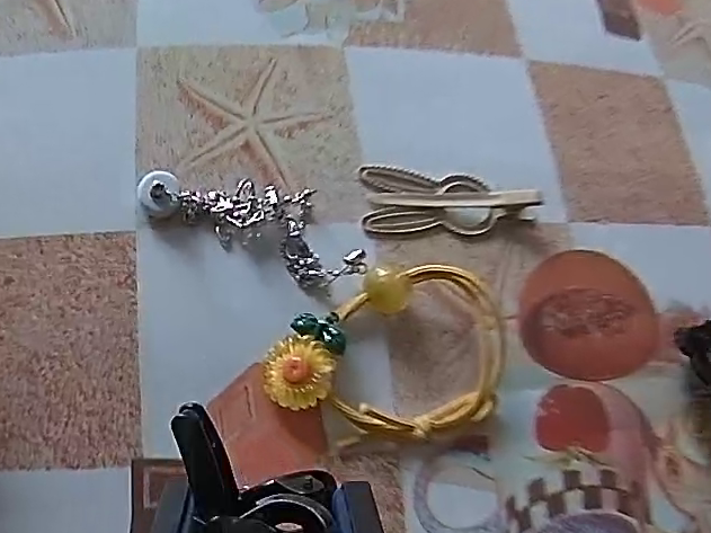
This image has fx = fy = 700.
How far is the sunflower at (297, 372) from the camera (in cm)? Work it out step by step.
Real size ≈ 1.9 cm
Opposite edges: (290, 408), (306, 336)
Size in pixels = sqrt((306 - 290)^2 + (408 - 336)^2) = 74 px
Depth = focal length * real size / size in pixels = 700 * 1.9 / 74 = 18.0 cm
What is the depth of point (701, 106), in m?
0.230
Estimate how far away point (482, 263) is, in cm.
19.8
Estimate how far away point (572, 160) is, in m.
0.213
